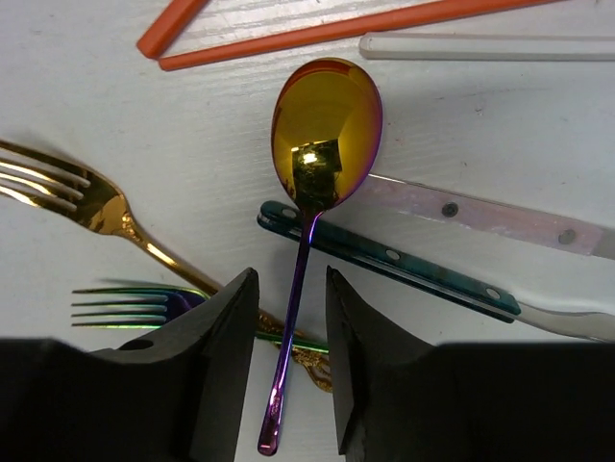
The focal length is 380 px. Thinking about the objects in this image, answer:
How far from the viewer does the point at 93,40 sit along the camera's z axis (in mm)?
140

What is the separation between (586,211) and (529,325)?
5.6 cm

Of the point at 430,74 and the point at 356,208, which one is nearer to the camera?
the point at 430,74

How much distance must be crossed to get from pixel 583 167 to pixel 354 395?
140 millimetres

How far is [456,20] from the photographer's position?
0.130m

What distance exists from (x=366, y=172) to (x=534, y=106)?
68 millimetres

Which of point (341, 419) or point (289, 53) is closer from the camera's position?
point (341, 419)

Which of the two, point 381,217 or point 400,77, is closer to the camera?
point 400,77

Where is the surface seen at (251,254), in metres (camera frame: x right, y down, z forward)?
(-0.025, 0.008, 0.169)

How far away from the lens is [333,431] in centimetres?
20.5

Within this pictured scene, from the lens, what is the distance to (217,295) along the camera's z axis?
0.112 metres

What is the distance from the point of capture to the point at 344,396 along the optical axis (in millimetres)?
75

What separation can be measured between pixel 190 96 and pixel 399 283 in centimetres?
11.7

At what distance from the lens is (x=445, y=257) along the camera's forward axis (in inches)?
6.39

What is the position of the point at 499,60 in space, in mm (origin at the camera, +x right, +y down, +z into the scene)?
(68, -63, 133)

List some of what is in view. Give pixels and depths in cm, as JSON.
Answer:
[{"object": "gold fork", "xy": [67, 192], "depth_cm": 16.1}, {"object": "teal-handled knife", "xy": [384, 256], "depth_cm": 15.6}, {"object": "white chopstick", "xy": [491, 46], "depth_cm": 13.2}, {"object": "rainbow fork", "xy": [134, 306], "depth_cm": 18.3}, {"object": "pale-handled knife", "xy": [480, 217], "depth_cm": 15.2}]

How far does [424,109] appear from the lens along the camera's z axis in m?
0.141

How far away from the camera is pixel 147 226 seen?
16.7 centimetres
